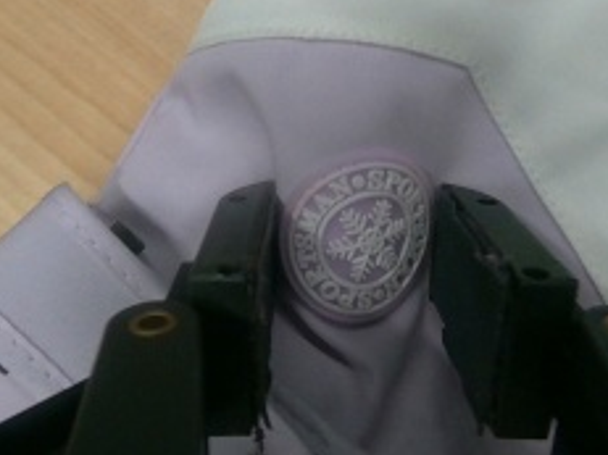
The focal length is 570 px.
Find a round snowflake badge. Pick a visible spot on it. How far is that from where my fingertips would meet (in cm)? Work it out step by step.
Where the fingertips would meet: at (344, 240), depth ≈ 11.2 cm
Round snowflake badge: at (356, 227), depth ≈ 10.6 cm
Ahead = object depth − fingertip depth = 10.6 − 11.2 = -0.6 cm
Right of the fingertips ≈ 0.2 cm
Down from the fingertips ≈ -0.3 cm
Total distance = √(ahead² + right² + down²) = √((-0.6)² + 0.2² + (-0.3)²) = 0.7 cm
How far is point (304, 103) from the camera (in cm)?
11.6
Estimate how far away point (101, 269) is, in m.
0.091
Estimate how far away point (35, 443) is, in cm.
6.2
